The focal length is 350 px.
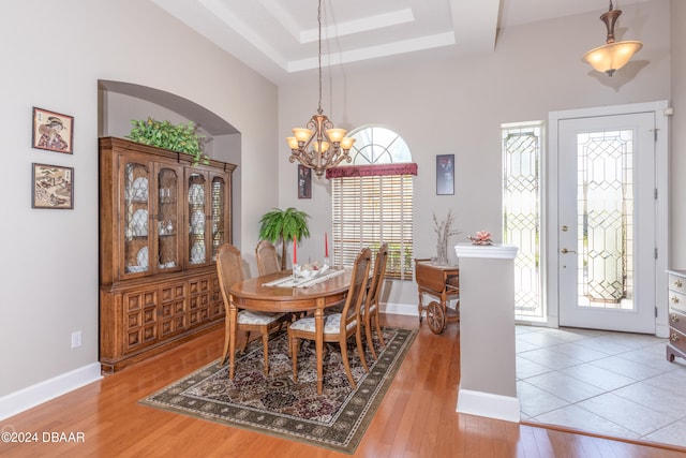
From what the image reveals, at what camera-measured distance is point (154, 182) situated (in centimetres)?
334

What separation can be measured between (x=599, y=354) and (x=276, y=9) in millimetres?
4832

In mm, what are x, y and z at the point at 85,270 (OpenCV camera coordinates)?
(-2105, 341, 2859)

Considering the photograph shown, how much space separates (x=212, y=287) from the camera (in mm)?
4078

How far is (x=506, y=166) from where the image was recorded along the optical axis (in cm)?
450

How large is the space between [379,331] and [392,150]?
2.61 meters

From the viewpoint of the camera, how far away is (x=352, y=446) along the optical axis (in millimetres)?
1982

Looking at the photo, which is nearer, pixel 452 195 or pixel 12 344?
pixel 12 344

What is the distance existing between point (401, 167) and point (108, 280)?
3.53 metres

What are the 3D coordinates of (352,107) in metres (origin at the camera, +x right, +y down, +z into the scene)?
(0.13, -1.75, 5.05)

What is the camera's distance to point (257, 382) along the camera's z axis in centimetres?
277

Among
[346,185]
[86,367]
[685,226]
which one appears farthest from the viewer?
[346,185]

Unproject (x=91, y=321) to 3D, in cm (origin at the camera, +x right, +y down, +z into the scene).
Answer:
(-208, 76, 290)

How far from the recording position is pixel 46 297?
8.46 ft

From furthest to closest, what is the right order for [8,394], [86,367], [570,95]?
[570,95] → [86,367] → [8,394]

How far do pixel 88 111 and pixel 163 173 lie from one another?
81 centimetres

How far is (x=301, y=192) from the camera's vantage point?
5297mm

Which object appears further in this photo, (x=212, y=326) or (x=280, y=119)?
(x=280, y=119)

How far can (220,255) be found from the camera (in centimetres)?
293

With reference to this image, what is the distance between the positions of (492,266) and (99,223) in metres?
3.14

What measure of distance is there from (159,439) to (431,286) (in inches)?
117

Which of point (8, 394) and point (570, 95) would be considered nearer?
point (8, 394)

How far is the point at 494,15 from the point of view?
3.50 metres
